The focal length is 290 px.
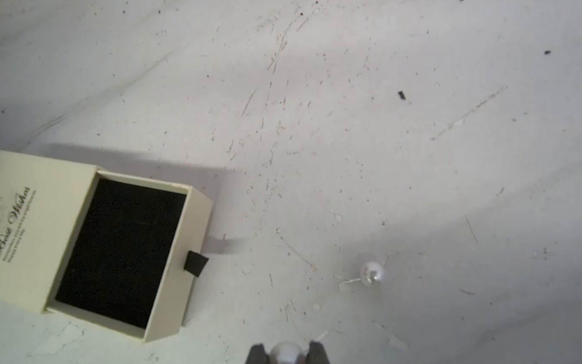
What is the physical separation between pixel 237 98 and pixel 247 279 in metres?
0.119

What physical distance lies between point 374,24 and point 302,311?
188mm

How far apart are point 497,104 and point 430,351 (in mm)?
140

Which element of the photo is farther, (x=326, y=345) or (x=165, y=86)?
(x=165, y=86)

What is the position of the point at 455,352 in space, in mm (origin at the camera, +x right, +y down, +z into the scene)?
(82, 79, 141)

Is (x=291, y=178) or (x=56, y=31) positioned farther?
(x=56, y=31)

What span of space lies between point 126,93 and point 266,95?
117 mm

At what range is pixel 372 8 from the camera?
217 mm

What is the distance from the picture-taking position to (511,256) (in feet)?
0.495

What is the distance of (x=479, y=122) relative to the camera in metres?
0.177

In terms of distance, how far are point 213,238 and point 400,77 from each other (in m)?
0.156

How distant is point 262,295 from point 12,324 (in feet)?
0.572

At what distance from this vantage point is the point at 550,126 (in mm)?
170

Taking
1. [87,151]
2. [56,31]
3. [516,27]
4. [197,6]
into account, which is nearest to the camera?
[516,27]

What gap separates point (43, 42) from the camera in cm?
26.7

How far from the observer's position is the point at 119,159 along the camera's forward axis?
0.210 metres

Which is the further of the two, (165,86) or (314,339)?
(165,86)

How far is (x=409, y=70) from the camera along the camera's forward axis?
0.642 ft

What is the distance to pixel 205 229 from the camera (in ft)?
0.581

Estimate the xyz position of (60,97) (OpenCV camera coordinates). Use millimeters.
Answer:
(-196, -66, 241)

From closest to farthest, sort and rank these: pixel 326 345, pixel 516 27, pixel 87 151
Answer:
pixel 326 345 → pixel 516 27 → pixel 87 151

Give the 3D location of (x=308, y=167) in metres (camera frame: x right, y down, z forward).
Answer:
(0.011, -0.008, 0.185)

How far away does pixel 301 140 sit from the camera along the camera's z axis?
19.2 centimetres
